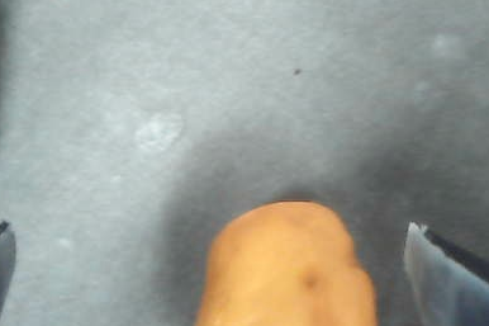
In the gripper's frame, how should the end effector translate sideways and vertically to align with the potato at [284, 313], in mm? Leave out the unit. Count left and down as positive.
[-21, 51]

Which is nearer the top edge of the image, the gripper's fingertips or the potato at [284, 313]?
the gripper's fingertips

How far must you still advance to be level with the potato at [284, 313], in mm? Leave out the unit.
36

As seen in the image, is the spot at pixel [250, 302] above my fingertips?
no

